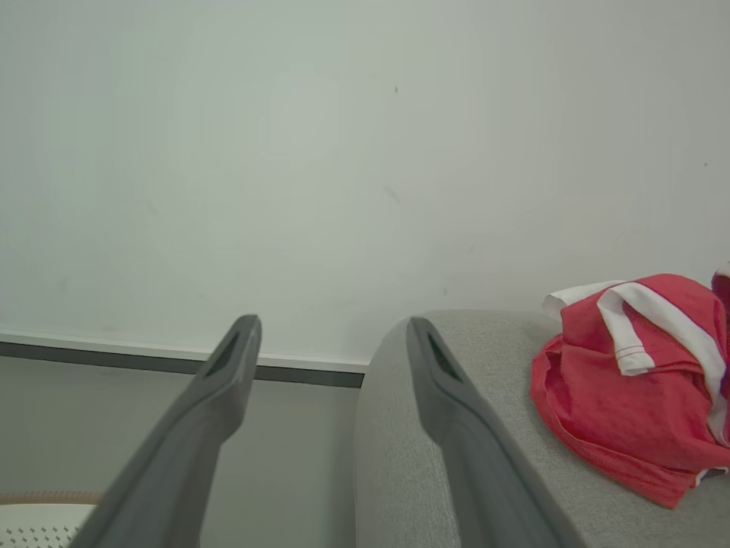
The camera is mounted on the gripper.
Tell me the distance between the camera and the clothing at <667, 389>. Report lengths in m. 0.242 metres
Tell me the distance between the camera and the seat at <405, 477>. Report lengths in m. 0.304 metres
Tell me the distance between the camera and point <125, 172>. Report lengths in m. 0.630 metres
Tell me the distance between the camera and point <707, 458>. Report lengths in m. 0.221 metres
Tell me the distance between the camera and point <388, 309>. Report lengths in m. 0.761 metres
